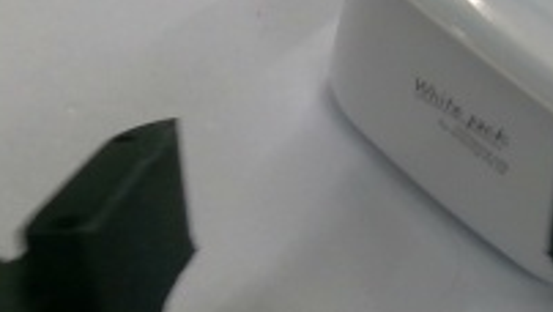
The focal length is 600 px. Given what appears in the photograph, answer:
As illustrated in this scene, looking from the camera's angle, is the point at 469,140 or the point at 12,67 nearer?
the point at 469,140

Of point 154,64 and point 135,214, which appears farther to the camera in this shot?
point 154,64

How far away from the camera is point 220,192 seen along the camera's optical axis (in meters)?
0.16

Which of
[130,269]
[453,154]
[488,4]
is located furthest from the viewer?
[453,154]

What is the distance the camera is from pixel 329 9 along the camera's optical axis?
20.7 centimetres

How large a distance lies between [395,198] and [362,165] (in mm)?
14

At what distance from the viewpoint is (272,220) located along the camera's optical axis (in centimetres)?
15.5

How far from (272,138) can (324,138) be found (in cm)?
1.5

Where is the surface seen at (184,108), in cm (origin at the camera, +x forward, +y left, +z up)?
(17.3, 2.6, 1.3)

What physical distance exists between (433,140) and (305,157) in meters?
0.04

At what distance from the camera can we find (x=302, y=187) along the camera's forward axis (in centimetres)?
16.3

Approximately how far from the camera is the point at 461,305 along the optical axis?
14.8 cm

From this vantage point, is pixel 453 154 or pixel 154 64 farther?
pixel 154 64

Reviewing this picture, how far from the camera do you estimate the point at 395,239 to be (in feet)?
0.52

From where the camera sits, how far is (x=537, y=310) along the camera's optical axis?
0.15 meters

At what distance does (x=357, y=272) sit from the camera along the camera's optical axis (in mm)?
150

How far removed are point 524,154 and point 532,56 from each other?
0.02 metres

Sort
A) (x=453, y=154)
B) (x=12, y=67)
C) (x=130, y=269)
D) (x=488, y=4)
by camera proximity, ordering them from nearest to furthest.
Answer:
(x=130, y=269)
(x=488, y=4)
(x=453, y=154)
(x=12, y=67)

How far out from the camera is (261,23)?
198 millimetres

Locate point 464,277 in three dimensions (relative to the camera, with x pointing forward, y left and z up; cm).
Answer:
(15.3, -5.0, -3.2)

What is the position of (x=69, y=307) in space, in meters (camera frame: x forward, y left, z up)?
(0.075, 0.025, -0.019)

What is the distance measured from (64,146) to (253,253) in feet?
0.19

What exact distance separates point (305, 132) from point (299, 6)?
0.177ft
